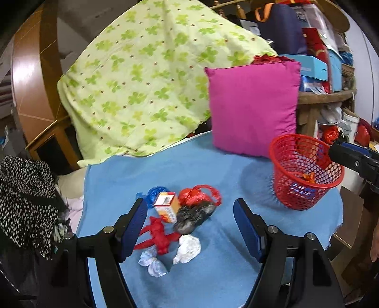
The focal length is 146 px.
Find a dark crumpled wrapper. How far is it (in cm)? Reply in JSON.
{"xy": [192, 217], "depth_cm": 33.7}
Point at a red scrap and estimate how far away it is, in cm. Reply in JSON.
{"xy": [158, 237], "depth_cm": 32.4}
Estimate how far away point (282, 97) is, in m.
0.358
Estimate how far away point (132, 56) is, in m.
0.782
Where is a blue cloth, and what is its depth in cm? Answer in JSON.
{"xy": [213, 170], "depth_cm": 55.0}
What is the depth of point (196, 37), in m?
0.593
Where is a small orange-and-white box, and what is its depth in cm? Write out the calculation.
Location: (166, 205)
Edge pixels: (154, 202), (178, 210)
Size in the image = √((178 − 154)² + (210 − 202)²) = 25 px
True size ≈ 6.5 cm
Depth = focal length × true size ÷ size in the image = 146 × 6.5 ÷ 25 = 38.0 cm
